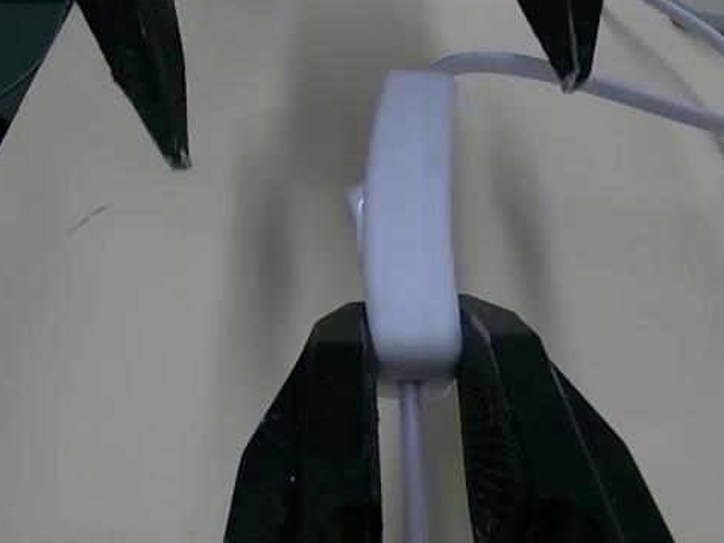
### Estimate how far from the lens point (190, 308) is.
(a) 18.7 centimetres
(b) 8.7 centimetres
(a)

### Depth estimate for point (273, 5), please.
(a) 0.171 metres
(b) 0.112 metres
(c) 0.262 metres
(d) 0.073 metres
(c)

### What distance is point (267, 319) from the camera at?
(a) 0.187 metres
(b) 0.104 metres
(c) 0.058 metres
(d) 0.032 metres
(a)

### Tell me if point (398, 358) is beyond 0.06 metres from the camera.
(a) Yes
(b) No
(a)

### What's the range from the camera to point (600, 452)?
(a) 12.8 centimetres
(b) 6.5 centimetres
(b)

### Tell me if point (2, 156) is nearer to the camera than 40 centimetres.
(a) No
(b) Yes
(b)

